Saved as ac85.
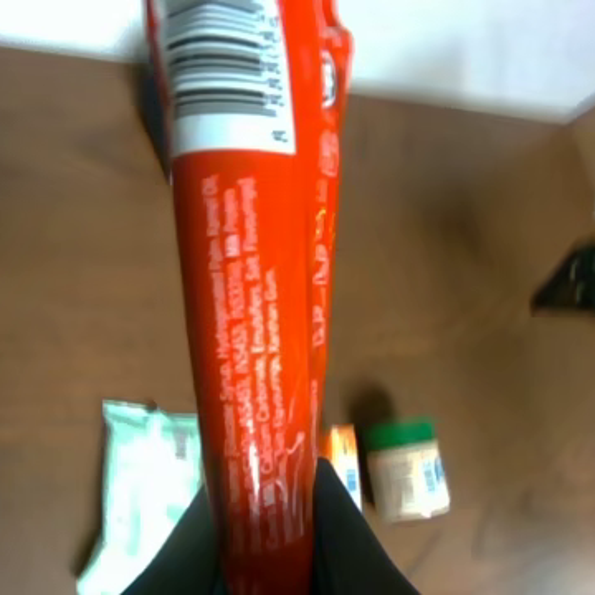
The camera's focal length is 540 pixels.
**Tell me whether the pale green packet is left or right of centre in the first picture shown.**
left

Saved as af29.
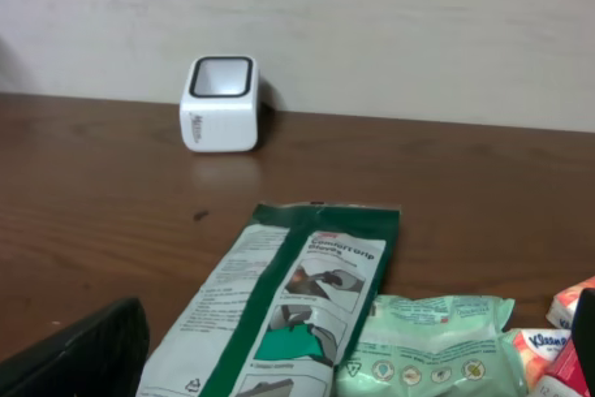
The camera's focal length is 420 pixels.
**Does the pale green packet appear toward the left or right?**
right

